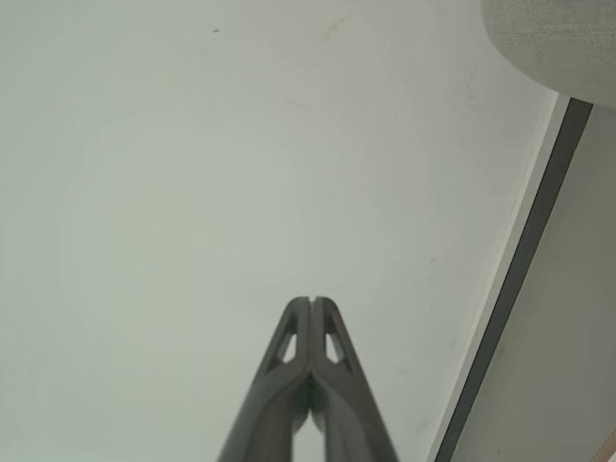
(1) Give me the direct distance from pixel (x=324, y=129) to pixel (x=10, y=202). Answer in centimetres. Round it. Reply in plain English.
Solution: roughly 53 centimetres
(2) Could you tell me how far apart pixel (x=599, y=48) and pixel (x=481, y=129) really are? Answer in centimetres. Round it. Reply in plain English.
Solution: About 43 centimetres, straight-line.
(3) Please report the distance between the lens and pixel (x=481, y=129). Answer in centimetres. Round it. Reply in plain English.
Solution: 67 centimetres.
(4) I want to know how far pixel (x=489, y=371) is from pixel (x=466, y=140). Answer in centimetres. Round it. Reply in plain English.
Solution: Approximately 52 centimetres.
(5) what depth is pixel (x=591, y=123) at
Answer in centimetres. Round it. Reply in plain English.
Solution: I'd estimate 66 centimetres.
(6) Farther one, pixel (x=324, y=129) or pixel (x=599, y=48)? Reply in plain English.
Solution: That would be pixel (x=324, y=129).
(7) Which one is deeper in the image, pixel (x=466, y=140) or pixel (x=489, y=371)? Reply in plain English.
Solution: Pixel (x=489, y=371).
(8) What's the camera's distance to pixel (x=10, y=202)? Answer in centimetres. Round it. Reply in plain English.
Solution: It's 68 centimetres away.
